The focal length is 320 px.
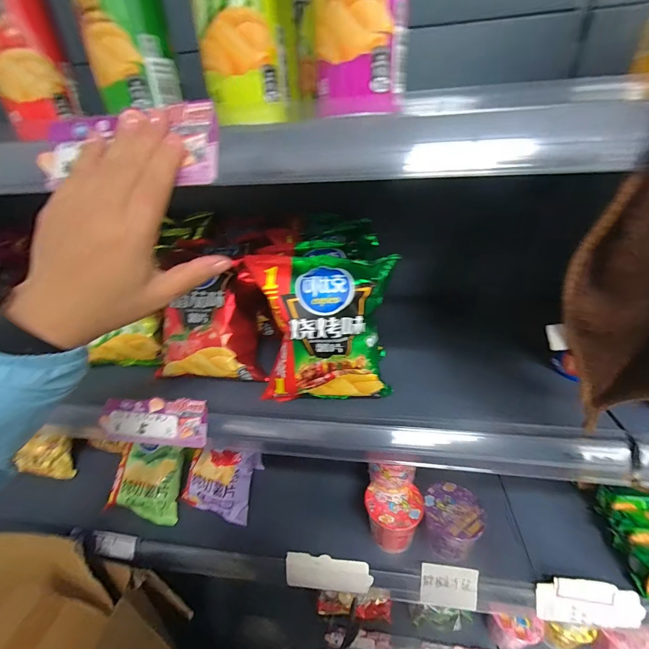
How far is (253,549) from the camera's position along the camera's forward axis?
2.185 ft

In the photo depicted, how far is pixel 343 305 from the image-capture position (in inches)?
12.95

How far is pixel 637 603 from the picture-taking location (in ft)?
1.60

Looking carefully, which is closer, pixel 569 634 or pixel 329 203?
pixel 329 203

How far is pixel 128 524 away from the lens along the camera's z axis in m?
0.66

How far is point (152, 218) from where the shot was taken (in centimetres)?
21.6

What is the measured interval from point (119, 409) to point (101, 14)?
0.40 metres

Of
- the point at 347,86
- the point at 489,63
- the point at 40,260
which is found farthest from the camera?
the point at 489,63

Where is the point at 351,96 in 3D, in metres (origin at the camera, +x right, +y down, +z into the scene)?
(0.020, -0.170, 0.241)

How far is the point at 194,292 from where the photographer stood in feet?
1.42

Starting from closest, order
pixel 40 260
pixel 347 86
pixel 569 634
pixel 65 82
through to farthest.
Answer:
pixel 40 260 → pixel 347 86 → pixel 65 82 → pixel 569 634

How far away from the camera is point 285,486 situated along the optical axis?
2.384 feet

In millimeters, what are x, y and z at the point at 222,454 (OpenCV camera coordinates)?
(-202, 258, 639)

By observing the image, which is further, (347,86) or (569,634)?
(569,634)

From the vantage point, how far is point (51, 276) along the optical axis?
0.21 m

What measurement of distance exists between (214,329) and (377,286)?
0.22 meters

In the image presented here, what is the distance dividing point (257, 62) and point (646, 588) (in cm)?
84.2

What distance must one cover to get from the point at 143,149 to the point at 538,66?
570 millimetres

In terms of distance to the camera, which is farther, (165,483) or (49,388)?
(165,483)

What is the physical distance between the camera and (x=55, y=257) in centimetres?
20.7

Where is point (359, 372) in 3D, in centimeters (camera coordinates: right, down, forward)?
(4.0, 5.4, 36.4)

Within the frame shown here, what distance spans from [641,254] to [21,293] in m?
0.40

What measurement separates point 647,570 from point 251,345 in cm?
68.5
